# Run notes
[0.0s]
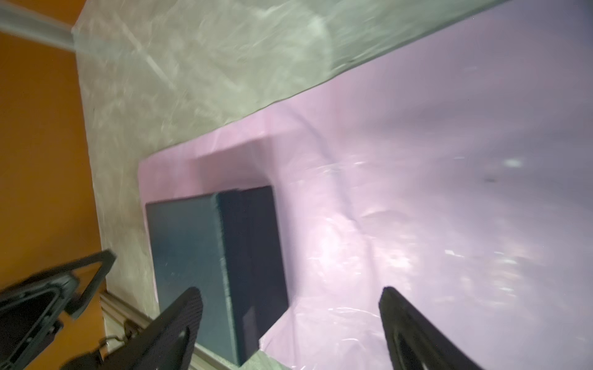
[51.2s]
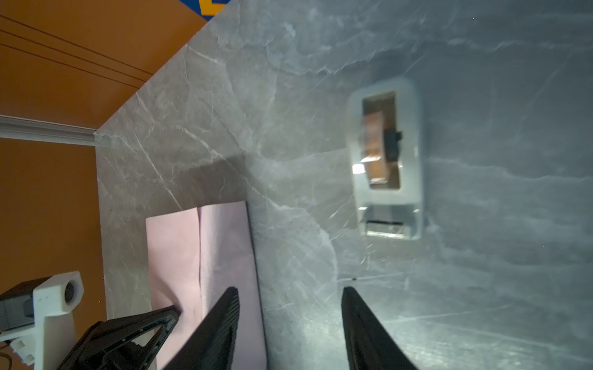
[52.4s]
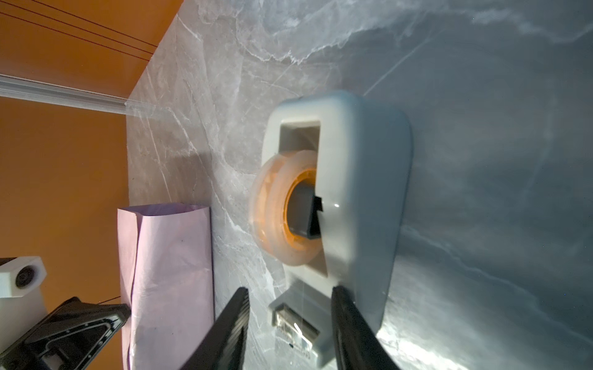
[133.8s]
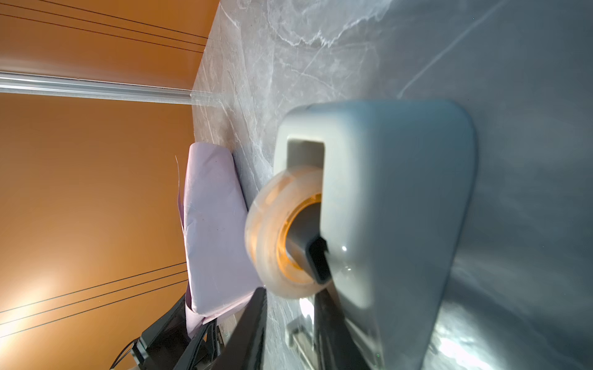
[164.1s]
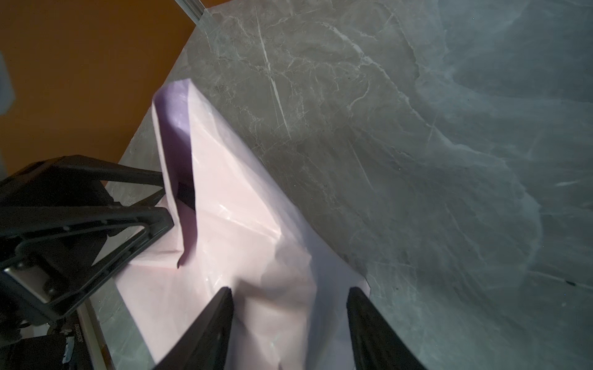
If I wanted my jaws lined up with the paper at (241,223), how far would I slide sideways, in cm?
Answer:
The side offset from the fingertips to the paper at (241,223) works out to 2.0 cm to the left.
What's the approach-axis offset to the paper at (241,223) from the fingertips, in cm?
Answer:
The gripper's remaining advance to be level with the paper at (241,223) is 1.1 cm.
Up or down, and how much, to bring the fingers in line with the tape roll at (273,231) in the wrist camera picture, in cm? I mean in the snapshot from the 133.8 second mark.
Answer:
On the wrist cam picture, the tape roll at (273,231) is away from where the fingers aim, vertically, by 4.1 cm up.
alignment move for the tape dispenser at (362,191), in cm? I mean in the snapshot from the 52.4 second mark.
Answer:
In the plane normal to the approach direction, the tool must move to align with the tape dispenser at (362,191) by 2.7 cm to the right and 4.9 cm up.
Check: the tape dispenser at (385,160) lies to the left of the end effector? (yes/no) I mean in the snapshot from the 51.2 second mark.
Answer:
No.
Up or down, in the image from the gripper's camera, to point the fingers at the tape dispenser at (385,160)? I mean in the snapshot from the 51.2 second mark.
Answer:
The gripper, to aim squarely at the tape dispenser at (385,160), must move in the image up.
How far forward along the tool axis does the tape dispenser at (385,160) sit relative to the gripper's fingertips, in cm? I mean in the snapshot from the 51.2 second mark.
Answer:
In the gripper's forward direction, the gap from the tips to the tape dispenser at (385,160) measures 7.4 cm.
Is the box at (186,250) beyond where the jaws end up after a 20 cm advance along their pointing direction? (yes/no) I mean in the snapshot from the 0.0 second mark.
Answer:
No.
